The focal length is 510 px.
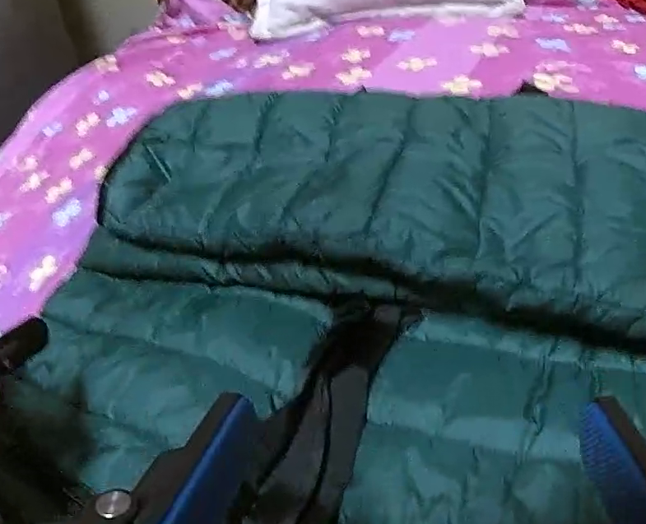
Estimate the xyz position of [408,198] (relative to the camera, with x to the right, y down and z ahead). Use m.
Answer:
(0.040, -0.030, 0.237)

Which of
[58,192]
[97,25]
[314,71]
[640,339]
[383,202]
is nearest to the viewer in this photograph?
[640,339]

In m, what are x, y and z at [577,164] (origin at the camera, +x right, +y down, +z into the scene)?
(0.134, -0.053, 0.242)

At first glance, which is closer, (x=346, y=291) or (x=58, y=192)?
(x=346, y=291)

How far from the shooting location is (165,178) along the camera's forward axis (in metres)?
0.319

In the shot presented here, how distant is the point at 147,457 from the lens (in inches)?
8.20

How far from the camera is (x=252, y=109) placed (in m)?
0.328

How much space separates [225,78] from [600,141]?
523 millimetres

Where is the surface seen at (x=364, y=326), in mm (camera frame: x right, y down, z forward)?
(20, 31, 245)

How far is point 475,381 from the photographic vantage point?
0.686 feet

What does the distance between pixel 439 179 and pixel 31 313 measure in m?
0.342

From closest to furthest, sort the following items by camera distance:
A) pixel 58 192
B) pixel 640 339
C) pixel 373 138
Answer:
pixel 640 339, pixel 373 138, pixel 58 192

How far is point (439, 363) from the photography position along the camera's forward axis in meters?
0.221

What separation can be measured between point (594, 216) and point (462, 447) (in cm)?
12.4

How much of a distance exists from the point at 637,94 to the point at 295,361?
1.363ft

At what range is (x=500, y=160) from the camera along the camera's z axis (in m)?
0.256

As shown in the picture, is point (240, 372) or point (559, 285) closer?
point (559, 285)

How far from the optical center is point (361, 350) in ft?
0.768

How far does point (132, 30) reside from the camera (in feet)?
4.978

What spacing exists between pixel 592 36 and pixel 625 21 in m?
0.217

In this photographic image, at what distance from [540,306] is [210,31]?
2.757ft

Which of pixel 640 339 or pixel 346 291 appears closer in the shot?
pixel 640 339

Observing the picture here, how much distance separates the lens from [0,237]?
0.496m
